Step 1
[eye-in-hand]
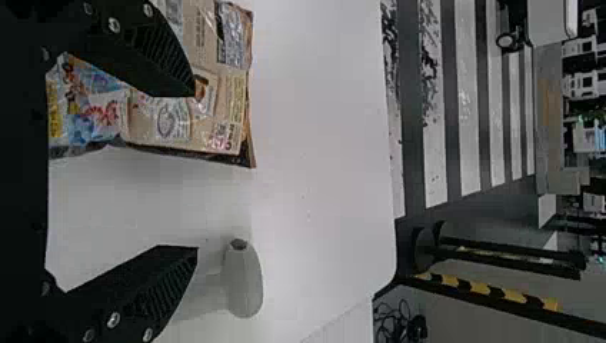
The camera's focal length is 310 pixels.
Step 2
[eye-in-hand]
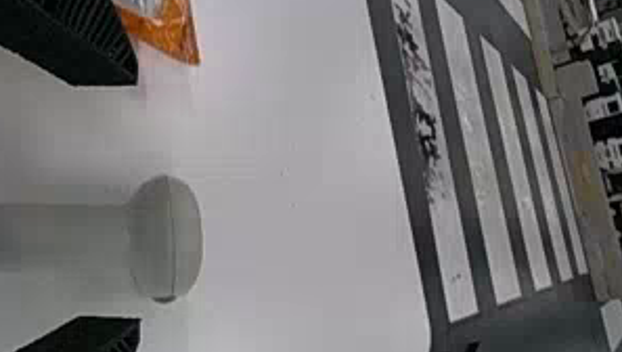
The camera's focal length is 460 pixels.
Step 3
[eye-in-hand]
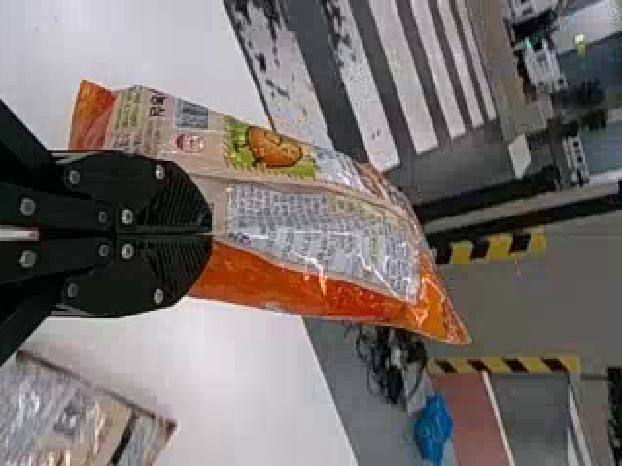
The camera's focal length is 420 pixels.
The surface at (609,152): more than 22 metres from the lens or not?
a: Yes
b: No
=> b
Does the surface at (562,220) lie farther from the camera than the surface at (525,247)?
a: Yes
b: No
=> b
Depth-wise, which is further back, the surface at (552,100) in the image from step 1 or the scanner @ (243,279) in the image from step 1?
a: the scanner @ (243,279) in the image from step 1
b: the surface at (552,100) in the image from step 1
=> b
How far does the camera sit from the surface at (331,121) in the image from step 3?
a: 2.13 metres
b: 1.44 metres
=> a
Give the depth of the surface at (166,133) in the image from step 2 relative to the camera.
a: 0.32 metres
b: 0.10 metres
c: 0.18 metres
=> a
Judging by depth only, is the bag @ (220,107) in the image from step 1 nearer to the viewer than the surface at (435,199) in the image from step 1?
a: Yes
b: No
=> a
